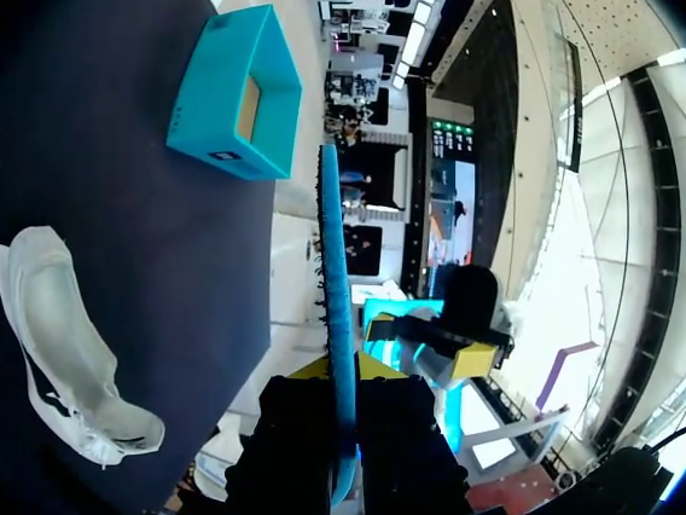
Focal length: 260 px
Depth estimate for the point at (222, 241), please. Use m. approximately 0.59 metres
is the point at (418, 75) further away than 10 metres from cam no
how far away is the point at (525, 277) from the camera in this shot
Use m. approximately 4.61 metres
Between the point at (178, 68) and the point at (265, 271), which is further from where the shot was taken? the point at (265, 271)
